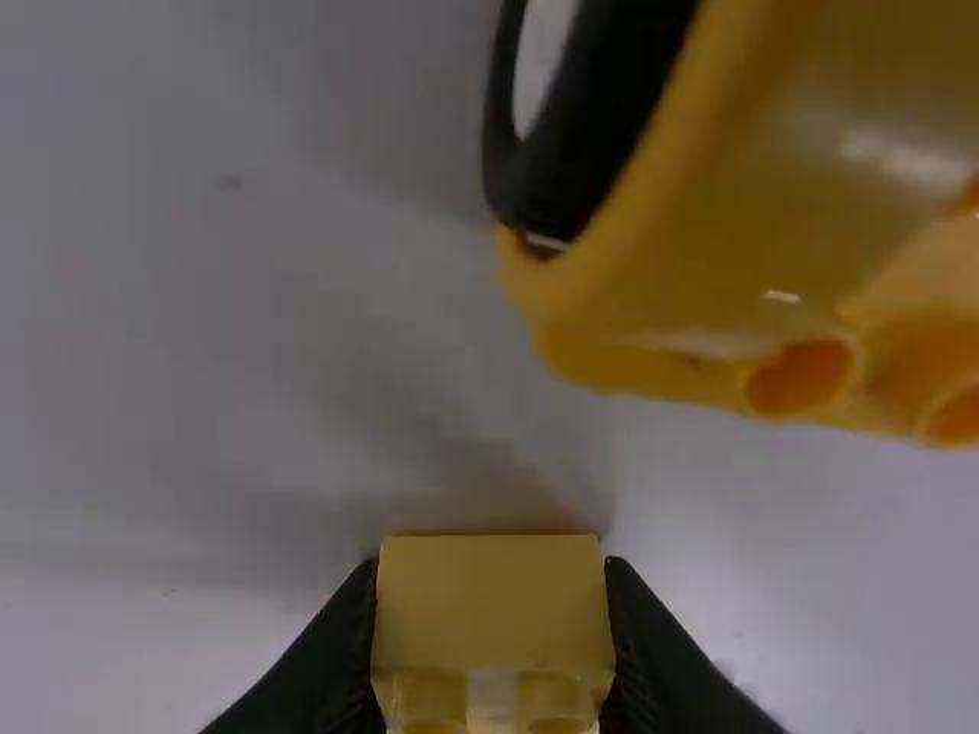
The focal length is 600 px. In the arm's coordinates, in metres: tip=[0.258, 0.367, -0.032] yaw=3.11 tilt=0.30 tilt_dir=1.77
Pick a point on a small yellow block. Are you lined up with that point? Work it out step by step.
Small yellow block: pixel (490, 598)
Where the gripper would land: (495, 593)
Offset right in the image ≈ 0.000 m
Offset up in the image ≈ 0.014 m
Image right, in the arm's axes = (cos(yaw), sin(yaw)) = (cos(3.11), sin(3.11)) = (-1.000, 0.032)
Image up, in the arm's axes = (-sin(yaw), cos(yaw)) = (-0.032, -1.000)
Move = offset right × image right + offset up × image up = 0.000 × (-1.000, 0.032) + 0.014 × (-0.032, -1.000) = (0.000, -0.014) m
Target = tip + move = (0.258, 0.367) + (0.000, -0.014) = (0.258, 0.353) m
Length of the move = √(0.000² + (-0.014)²) = 0.014 m
Lined up (within 0.02 m)? 0.014 < 0.02, so yes
